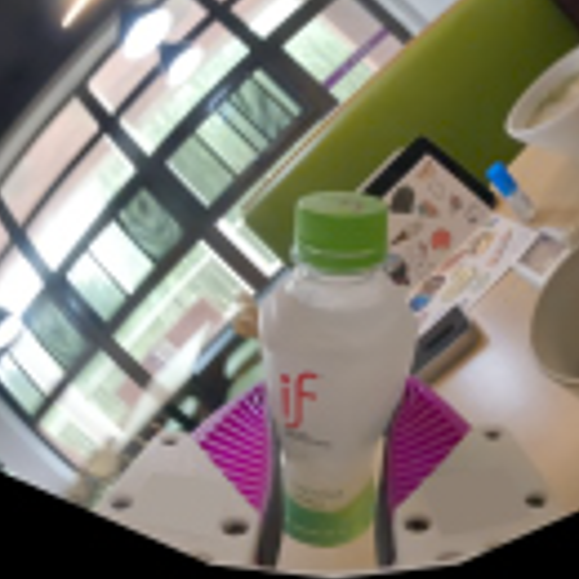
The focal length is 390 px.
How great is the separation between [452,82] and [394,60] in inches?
8.06

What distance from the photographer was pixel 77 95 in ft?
9.083

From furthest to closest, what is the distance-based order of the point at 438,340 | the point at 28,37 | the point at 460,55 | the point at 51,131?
1. the point at 51,131
2. the point at 28,37
3. the point at 460,55
4. the point at 438,340

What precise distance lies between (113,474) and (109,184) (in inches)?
89.68

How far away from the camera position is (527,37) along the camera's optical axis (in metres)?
0.884

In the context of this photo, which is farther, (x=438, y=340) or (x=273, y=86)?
(x=273, y=86)

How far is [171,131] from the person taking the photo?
292.1 centimetres

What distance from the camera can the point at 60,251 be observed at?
3.037m

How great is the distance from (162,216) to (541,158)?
9.748 ft

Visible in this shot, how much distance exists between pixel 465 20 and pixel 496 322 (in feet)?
3.560

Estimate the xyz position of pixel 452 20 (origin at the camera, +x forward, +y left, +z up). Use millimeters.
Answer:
(922, -495, 828)

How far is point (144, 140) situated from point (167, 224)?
74.1 cm

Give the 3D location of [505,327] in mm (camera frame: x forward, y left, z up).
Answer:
(330, -202, -43)

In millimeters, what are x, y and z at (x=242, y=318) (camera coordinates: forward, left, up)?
(1776, 214, -135)

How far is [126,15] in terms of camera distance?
1504mm

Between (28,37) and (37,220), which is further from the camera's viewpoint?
(37,220)

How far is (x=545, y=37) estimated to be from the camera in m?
0.870

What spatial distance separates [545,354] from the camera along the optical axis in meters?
0.174

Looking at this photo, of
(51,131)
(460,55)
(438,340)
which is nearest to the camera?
(438,340)

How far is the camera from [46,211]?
116.73 inches

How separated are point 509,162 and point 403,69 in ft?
1.473

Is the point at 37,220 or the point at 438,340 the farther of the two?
the point at 37,220

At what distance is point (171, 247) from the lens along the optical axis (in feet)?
10.198
